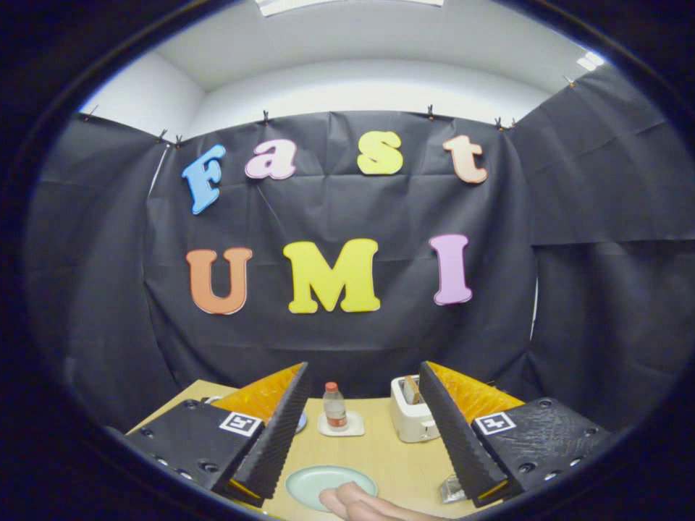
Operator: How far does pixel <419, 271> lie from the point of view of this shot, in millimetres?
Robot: 827 mm.
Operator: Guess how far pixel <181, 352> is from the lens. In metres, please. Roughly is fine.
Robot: 0.80 m.
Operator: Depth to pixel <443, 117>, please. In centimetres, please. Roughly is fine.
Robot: It's 87 cm away.
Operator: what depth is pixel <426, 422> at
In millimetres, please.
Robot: Approximately 393 mm.
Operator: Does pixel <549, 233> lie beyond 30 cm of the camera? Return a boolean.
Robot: true
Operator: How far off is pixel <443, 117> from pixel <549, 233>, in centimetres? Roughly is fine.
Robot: 80 cm
